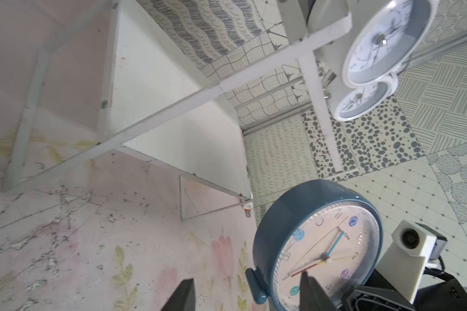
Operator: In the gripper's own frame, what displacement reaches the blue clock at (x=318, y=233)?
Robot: Right by 6.1cm, down by 5.2cm, forward by 8.8cm
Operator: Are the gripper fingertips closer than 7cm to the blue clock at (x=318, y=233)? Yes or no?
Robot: No
